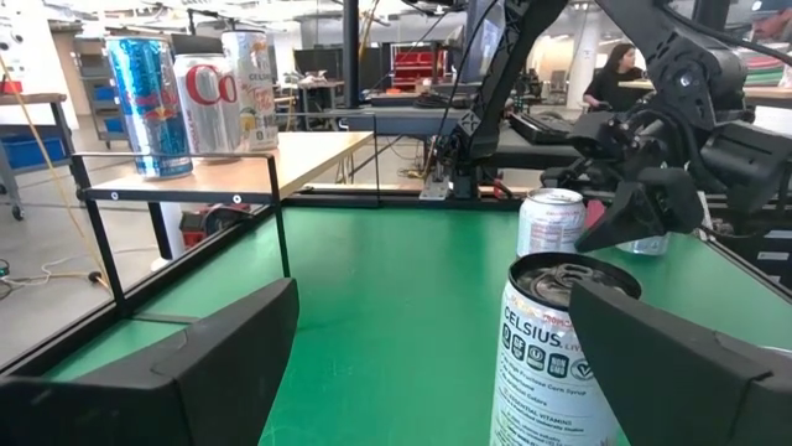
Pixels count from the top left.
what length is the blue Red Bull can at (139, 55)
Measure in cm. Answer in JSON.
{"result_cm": 13.1}
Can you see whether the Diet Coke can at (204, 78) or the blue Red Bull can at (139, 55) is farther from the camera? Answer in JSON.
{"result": "Diet Coke can"}
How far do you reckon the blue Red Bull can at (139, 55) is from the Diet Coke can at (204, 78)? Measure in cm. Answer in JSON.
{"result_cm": 8.2}
